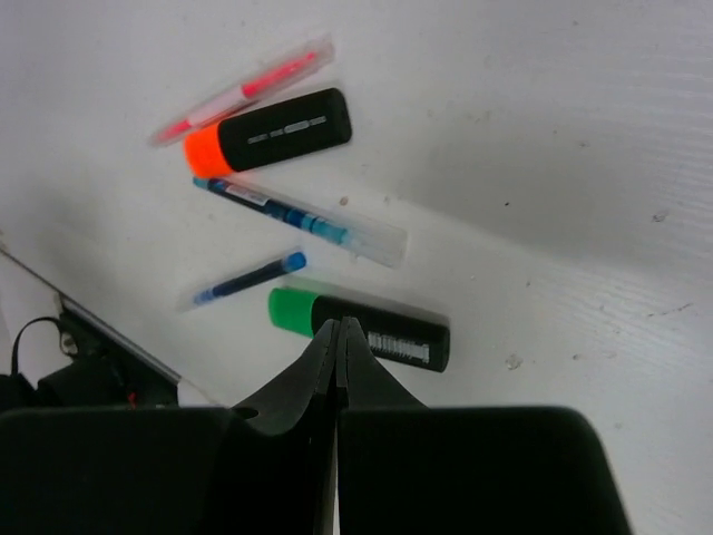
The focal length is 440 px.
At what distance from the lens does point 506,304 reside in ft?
0.602

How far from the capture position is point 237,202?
24.5 cm

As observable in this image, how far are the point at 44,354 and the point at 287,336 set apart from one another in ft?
1.618

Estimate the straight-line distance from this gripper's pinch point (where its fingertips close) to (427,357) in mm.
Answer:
70

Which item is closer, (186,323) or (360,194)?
(360,194)

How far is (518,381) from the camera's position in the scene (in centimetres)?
19.4

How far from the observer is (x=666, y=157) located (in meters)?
0.135

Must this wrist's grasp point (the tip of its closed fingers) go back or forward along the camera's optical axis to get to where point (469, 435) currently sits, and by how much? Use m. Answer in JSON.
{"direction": "back", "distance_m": 0.117}

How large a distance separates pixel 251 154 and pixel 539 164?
0.434ft

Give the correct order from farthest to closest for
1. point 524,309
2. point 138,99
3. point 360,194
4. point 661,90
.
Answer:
point 138,99 → point 360,194 → point 524,309 → point 661,90

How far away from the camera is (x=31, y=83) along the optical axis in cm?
34.2

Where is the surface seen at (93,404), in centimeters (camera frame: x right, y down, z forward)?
(-24.4, 12.2, 40.0)

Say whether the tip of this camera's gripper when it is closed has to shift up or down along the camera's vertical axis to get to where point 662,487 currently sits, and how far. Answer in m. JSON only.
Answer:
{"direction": "down", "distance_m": 0.067}

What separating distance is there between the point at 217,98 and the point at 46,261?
0.360 m

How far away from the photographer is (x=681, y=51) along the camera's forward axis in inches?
4.91

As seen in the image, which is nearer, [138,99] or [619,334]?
[619,334]

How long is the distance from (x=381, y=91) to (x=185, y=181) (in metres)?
0.154

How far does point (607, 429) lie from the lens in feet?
0.584

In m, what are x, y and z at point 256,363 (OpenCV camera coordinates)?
(-0.071, 0.065, 0.306)

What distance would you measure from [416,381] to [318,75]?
155mm

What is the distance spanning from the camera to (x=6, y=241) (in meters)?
0.513

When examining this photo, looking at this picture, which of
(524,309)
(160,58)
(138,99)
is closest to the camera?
(524,309)

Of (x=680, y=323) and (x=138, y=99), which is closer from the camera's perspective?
(x=680, y=323)

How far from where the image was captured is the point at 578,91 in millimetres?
142

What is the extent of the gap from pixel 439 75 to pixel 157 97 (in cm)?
18.3

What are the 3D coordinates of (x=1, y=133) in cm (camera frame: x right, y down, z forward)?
(-33.5, -12.9, 40.8)

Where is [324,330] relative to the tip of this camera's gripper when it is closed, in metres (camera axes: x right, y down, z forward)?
(-0.005, -0.002, -0.019)
